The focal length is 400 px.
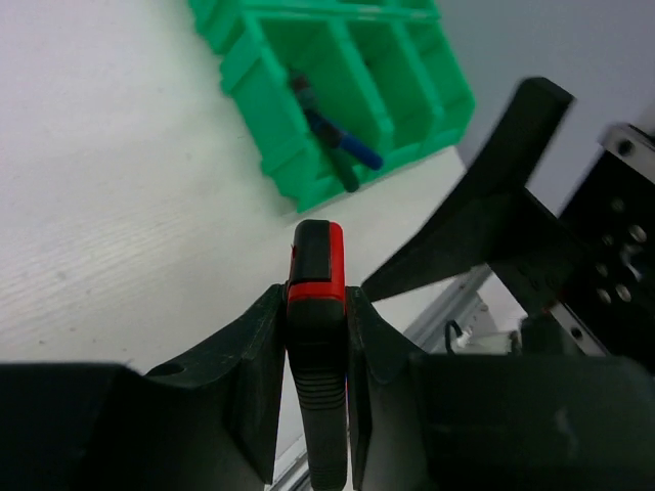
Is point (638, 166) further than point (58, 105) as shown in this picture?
No

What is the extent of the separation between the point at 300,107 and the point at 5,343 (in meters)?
0.271

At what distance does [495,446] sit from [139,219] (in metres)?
0.325

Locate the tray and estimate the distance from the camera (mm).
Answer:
(245, 72), 362 mm

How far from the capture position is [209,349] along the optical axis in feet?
0.287

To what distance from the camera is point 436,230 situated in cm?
17.7

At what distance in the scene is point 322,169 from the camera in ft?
1.332

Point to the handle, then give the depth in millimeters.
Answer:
(315, 306), 114 millimeters

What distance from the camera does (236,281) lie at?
0.350 meters

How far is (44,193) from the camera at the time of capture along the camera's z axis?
272 mm

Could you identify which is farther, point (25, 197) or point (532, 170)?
point (25, 197)

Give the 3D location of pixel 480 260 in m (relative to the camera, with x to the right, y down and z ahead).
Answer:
(0.078, 0.005, 0.205)

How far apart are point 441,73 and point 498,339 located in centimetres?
38.7

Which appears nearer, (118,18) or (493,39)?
(118,18)

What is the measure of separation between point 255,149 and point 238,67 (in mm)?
77

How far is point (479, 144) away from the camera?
682 mm

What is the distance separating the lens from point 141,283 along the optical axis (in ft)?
0.979

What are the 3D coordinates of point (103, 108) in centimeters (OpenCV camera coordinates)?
(-18.0, -11.3, 31.4)

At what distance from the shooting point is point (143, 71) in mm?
346
